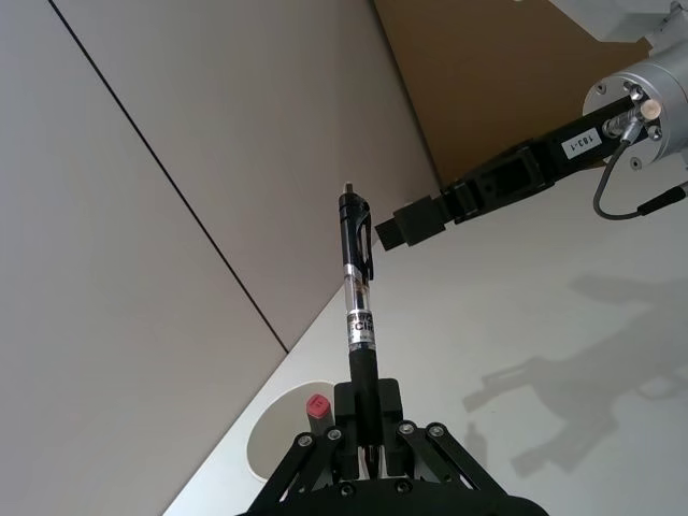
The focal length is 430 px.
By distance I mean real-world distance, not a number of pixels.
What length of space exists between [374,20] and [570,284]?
61.1 cm

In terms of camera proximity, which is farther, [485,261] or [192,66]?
[485,261]

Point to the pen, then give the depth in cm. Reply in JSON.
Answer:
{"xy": [357, 291], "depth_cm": 18.4}

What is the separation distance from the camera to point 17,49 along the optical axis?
374 millimetres

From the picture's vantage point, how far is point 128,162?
440mm

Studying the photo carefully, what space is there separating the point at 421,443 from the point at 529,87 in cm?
71.9

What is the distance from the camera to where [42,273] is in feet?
1.226

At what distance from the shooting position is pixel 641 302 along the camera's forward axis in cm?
43.0

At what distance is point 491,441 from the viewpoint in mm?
361

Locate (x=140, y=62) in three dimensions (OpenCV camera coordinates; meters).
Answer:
(-0.224, -0.205, 0.457)

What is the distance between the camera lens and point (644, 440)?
1.040 ft

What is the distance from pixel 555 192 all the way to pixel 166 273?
1.983 ft

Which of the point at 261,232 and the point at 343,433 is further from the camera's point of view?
the point at 261,232

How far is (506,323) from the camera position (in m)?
0.475

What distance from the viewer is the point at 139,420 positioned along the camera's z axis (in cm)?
42.5

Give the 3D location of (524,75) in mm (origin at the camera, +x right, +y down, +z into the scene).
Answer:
(299, -295, 705)

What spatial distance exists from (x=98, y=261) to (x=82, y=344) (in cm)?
7.9

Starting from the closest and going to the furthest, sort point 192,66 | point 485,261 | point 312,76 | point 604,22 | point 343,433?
1. point 343,433
2. point 604,22
3. point 192,66
4. point 485,261
5. point 312,76
